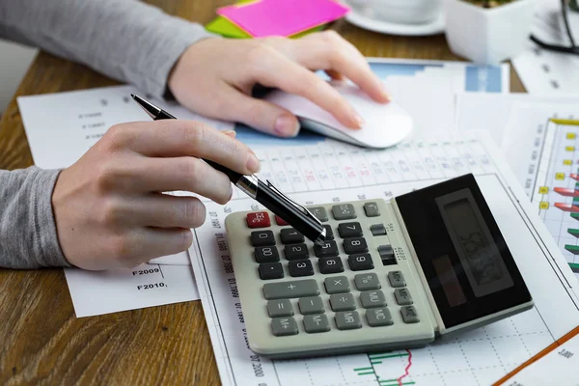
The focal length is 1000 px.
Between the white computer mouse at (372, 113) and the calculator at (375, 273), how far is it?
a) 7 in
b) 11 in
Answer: a
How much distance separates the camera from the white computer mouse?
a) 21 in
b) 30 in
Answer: b
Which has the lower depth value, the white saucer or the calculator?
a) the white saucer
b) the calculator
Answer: b
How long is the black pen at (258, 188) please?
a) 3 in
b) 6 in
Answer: b
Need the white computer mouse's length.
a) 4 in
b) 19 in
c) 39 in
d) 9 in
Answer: a
